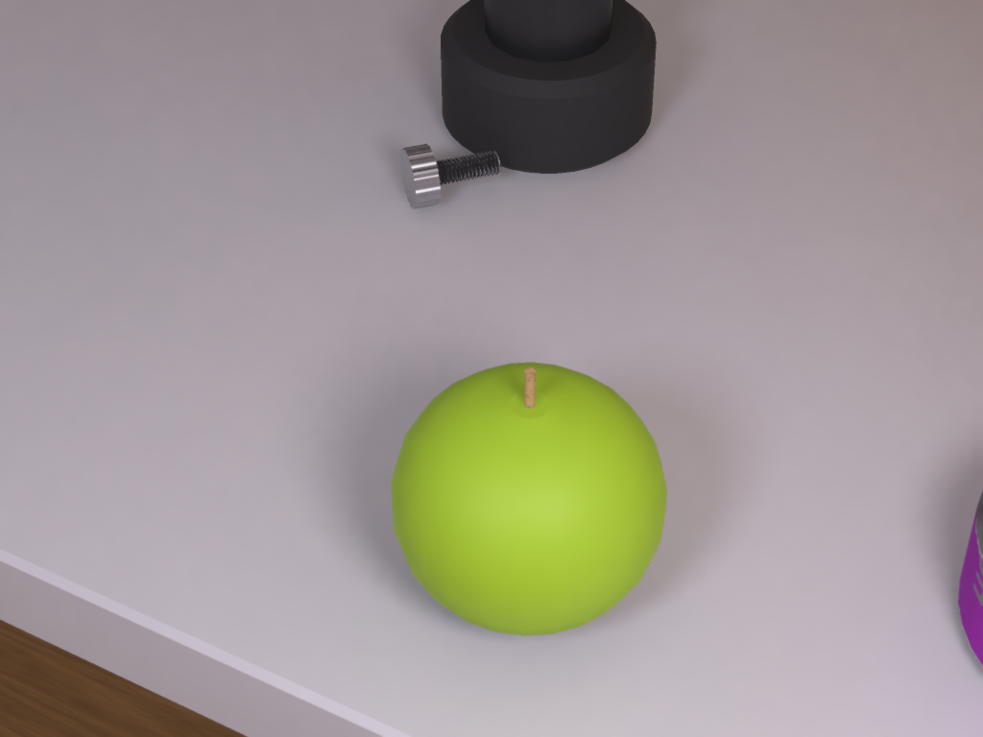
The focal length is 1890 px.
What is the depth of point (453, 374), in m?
0.53
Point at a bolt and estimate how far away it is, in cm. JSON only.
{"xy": [434, 174], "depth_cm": 57.8}
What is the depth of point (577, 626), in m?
0.44
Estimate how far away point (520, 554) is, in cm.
42.1
